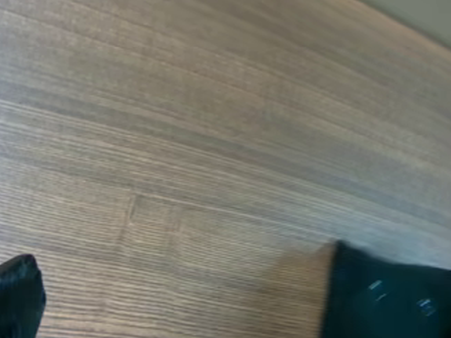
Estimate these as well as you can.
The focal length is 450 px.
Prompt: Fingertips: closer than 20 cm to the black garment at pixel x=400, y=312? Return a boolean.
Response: False

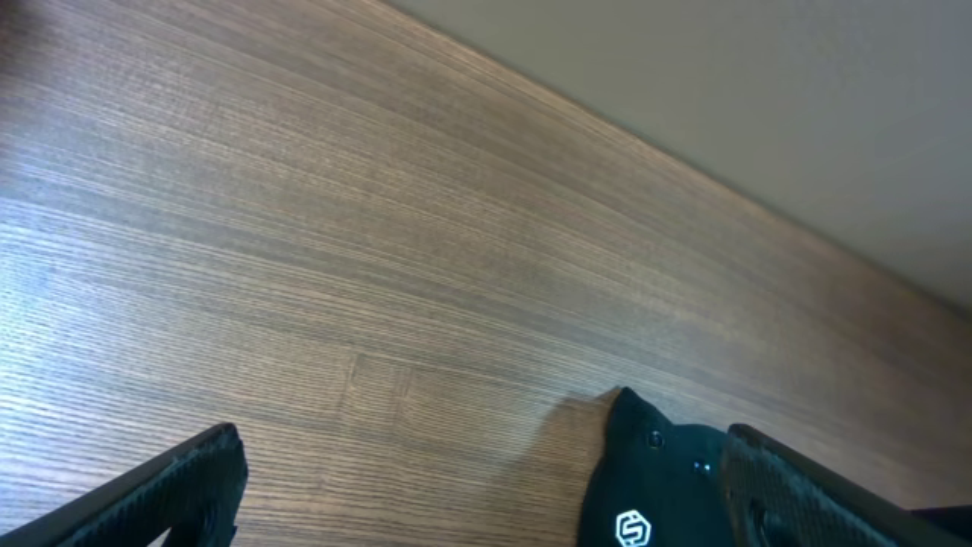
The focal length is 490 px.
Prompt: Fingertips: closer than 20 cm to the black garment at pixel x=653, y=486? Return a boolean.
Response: False

